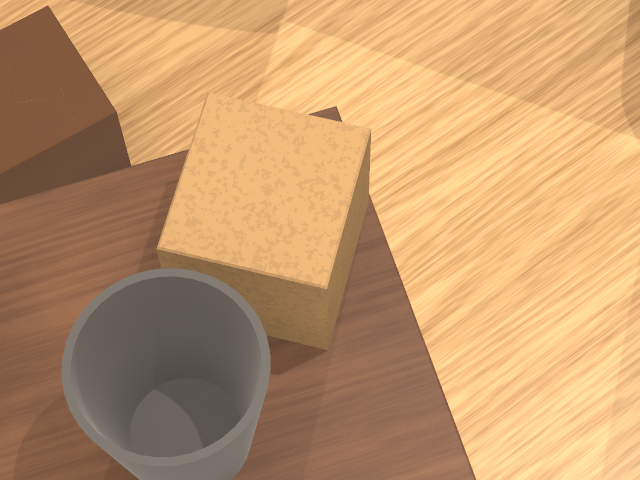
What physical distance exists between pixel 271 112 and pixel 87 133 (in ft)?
0.373

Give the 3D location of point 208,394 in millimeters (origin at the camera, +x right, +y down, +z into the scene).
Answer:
(-42, 58, 602)

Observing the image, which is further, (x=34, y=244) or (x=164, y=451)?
(x=34, y=244)

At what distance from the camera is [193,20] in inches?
29.54

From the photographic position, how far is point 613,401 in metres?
0.673

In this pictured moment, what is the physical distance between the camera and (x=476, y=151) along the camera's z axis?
721 mm

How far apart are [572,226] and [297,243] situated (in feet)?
0.612

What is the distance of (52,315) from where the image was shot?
62.0cm

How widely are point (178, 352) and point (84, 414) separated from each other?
0.069 meters

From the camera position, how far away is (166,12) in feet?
2.468

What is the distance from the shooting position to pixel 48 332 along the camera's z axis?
2.024 ft

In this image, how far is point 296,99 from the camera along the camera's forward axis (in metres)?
0.733

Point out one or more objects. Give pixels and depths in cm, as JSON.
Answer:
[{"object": "box", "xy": [272, 211], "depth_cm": 56.7}]

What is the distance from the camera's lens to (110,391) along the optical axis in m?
0.571

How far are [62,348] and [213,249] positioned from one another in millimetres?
89

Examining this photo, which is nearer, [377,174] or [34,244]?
[34,244]

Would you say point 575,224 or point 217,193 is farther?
point 575,224

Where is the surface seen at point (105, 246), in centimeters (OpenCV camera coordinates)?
(-8.4, 0.3, 63.1)
